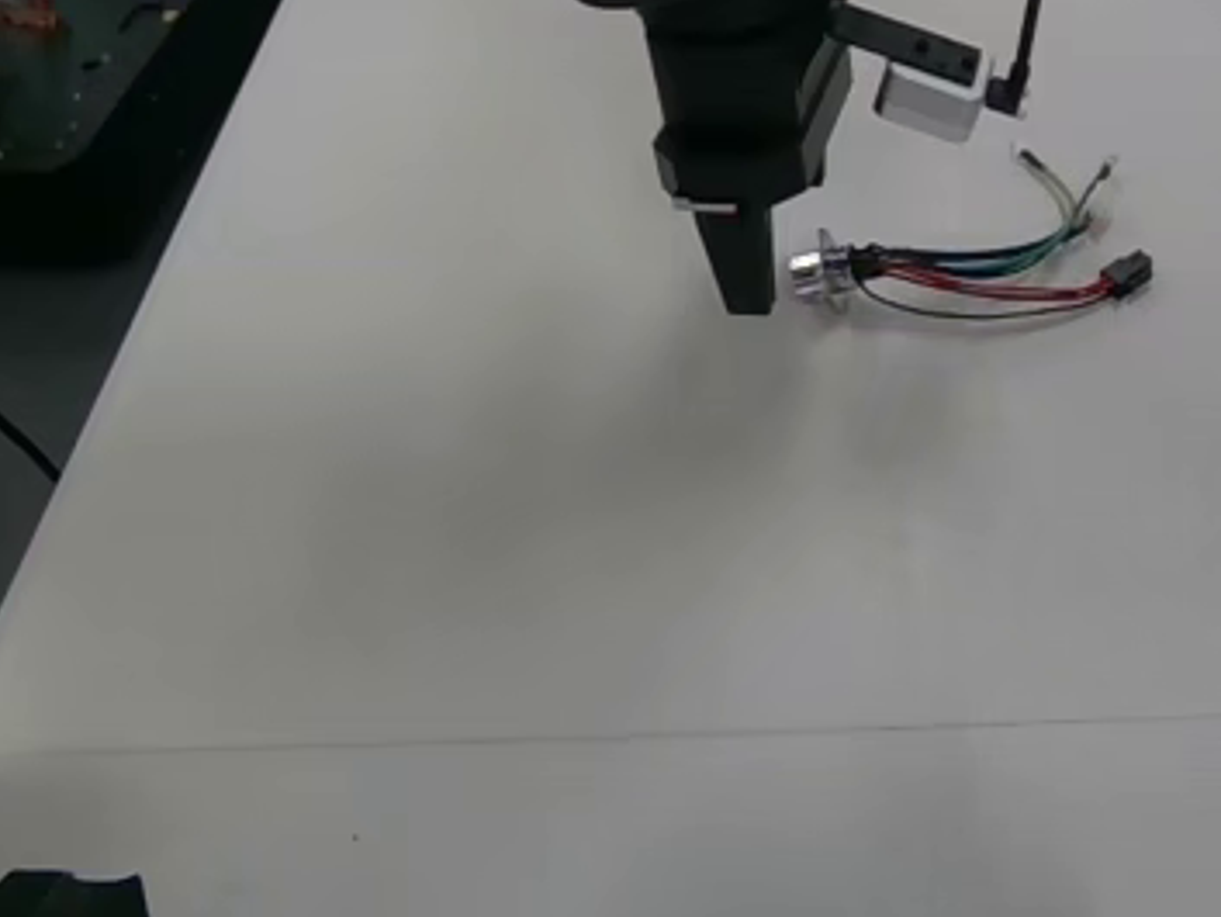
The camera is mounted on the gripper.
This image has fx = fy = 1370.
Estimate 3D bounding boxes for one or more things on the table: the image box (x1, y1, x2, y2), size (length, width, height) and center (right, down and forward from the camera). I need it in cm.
- motor with colored wires: [792, 149, 1152, 322]; [16.6, 6.6, 2.7]; [17.4, -10.1, 64.2] cm

